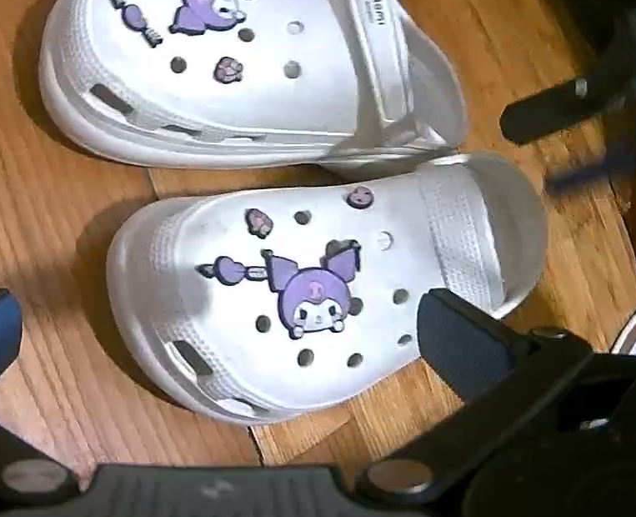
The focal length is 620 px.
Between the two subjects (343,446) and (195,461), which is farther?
(343,446)

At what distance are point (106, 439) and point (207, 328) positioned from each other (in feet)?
0.265

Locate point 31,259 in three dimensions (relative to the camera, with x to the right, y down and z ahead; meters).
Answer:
(-0.125, 0.003, 0.253)

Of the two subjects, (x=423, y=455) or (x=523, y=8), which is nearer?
(x=423, y=455)

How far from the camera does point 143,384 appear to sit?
0.279 m

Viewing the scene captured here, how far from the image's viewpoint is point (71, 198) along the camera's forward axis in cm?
27.2

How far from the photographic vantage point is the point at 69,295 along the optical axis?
0.862ft

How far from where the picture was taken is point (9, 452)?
6.5 cm

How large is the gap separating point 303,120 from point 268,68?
0.032m

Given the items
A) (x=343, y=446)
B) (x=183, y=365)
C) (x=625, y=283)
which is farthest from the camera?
(x=625, y=283)

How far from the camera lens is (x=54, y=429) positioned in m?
0.245

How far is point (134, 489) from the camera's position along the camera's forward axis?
0.203ft

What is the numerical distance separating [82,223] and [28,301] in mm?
47

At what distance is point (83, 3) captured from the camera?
225mm

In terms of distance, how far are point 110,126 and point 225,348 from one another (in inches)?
4.20

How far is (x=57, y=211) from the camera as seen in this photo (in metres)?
0.266

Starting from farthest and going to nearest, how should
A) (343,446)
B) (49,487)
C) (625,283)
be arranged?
(625,283), (343,446), (49,487)

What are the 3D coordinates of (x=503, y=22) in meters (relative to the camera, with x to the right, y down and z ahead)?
(0.206, -0.243, 0.612)

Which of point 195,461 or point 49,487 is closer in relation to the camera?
point 49,487

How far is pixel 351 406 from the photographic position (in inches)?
14.25

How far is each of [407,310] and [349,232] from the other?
0.045 meters

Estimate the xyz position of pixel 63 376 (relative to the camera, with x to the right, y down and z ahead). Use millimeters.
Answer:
(-109, 55, 253)

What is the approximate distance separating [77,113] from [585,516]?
0.244m
